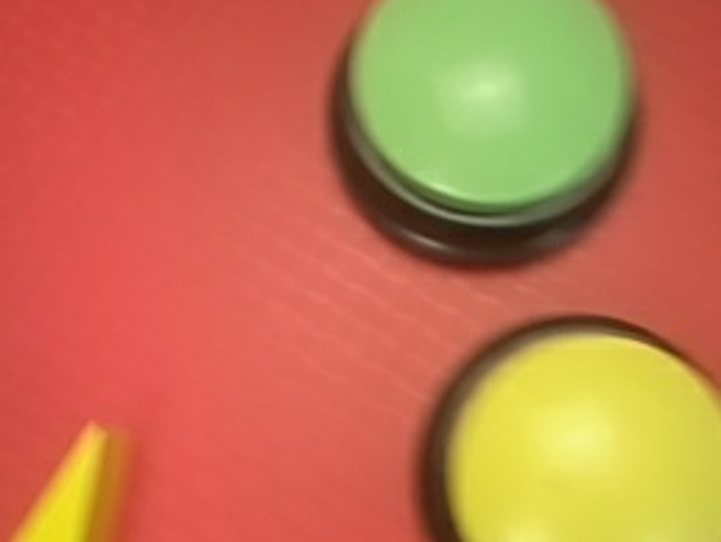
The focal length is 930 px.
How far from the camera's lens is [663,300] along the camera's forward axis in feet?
0.852

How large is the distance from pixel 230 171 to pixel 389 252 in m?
0.052

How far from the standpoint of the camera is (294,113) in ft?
0.902

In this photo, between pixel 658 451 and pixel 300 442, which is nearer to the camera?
pixel 658 451

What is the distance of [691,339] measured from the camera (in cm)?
25.7

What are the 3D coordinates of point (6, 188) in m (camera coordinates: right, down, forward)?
(-0.103, -0.024, 0.272)

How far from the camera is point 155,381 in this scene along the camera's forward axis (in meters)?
0.259

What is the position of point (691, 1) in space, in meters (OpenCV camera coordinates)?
(0.099, -0.081, 0.280)

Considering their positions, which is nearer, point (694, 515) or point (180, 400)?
point (694, 515)

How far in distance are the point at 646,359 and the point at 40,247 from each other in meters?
0.171

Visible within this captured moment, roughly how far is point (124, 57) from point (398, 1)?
0.089 m

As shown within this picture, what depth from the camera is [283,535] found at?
249mm

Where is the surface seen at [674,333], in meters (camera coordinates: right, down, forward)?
(0.089, 0.017, 0.258)

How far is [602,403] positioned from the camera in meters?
0.216

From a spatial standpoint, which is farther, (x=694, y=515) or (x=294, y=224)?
(x=294, y=224)

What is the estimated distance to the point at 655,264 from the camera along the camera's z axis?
0.262m

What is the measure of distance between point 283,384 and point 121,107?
95 mm

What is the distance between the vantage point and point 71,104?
0.911ft

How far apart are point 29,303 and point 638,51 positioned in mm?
192

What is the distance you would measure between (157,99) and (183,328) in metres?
0.069

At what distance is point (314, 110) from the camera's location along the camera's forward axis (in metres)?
0.275
